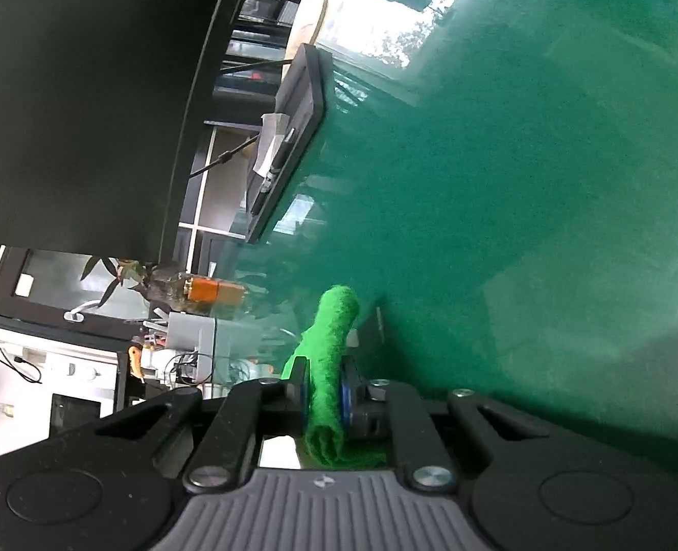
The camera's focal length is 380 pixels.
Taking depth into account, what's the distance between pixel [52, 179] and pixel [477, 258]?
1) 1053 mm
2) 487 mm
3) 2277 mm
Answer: 2
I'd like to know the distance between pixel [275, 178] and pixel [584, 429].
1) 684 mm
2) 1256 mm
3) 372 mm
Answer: 3
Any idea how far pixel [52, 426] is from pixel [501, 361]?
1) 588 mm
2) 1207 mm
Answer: 2
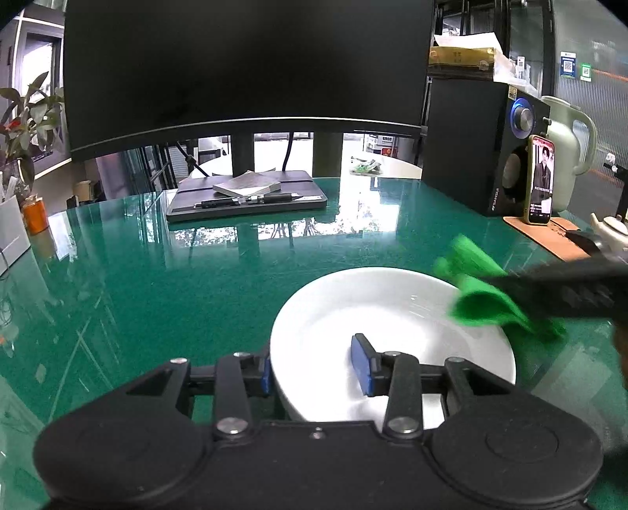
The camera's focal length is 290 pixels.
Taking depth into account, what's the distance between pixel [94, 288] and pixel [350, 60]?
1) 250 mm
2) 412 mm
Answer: 2
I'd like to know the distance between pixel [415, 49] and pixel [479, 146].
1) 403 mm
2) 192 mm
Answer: 2
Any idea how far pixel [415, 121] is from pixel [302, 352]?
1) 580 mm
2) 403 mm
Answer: 2
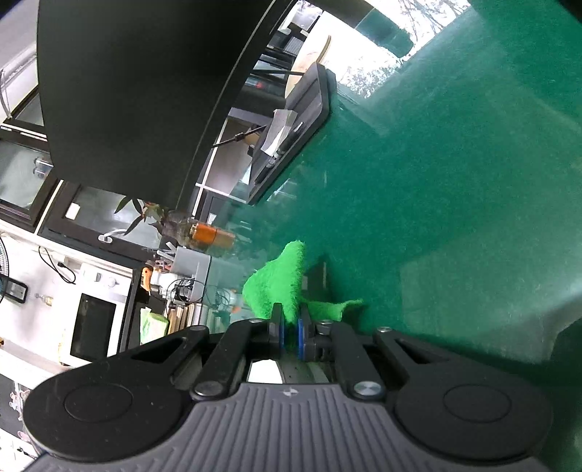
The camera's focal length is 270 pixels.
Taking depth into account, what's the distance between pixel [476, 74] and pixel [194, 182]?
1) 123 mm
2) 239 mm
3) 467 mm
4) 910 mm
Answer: 3
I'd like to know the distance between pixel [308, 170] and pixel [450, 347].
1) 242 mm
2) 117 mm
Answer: 1
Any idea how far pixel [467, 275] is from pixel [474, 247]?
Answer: 14 mm
